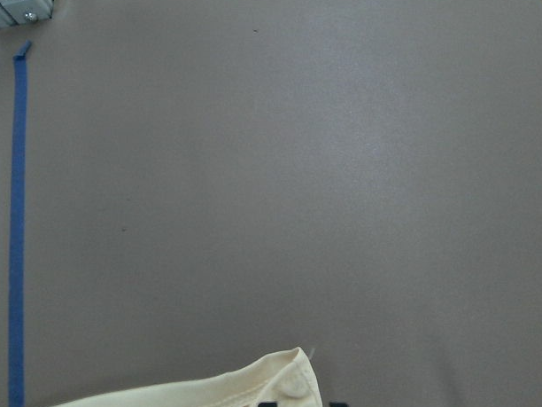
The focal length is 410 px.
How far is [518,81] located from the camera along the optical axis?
28.0 centimetres

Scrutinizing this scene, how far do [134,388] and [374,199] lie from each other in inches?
7.30

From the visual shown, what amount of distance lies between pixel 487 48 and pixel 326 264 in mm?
193

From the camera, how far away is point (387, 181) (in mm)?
266

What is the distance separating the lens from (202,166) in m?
0.281

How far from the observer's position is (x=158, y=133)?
292 mm

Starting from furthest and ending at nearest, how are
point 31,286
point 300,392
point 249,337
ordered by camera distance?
point 31,286
point 249,337
point 300,392

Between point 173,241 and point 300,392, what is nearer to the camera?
point 300,392

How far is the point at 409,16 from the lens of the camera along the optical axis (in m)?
0.305

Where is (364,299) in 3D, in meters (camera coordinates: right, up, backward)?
(0.056, -0.057, -0.244)

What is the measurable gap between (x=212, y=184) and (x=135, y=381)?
0.425 ft

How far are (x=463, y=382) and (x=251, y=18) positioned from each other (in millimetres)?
286

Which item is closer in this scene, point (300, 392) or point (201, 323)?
point (300, 392)

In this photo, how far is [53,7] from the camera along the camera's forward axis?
33.6 cm

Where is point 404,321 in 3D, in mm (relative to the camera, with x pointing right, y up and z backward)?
(77, -68, -238)

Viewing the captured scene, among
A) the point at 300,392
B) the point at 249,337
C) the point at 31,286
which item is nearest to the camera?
the point at 300,392

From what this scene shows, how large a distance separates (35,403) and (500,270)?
287mm

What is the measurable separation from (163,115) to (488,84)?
22.8 centimetres

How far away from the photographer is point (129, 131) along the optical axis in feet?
0.968

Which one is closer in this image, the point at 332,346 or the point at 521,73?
the point at 332,346

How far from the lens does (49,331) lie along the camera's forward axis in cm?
25.4

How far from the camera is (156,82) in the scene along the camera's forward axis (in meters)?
0.306

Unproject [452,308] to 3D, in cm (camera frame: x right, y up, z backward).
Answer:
(10.5, -6.1, -23.8)
